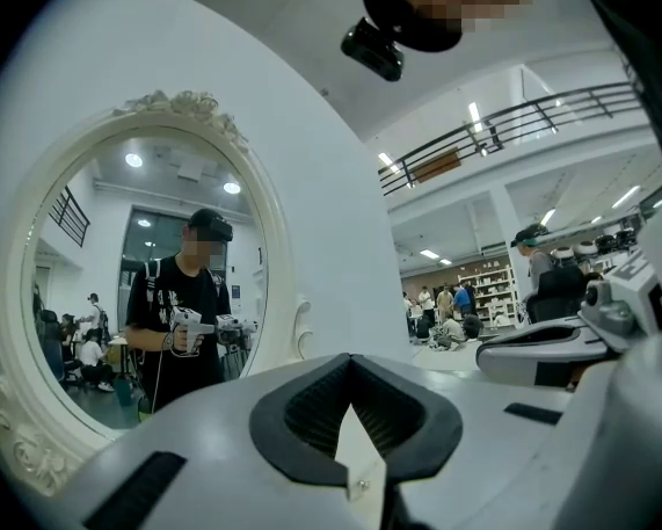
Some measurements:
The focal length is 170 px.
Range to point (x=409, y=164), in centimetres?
Looks like 270.4cm.

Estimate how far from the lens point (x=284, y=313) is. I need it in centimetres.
Roughly 32.2cm.

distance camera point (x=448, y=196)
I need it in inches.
About 83.7in.

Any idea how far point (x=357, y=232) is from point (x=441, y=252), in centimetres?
Just about 455.1cm.

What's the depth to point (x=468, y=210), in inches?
It's 95.1in away.

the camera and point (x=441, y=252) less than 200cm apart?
Nope

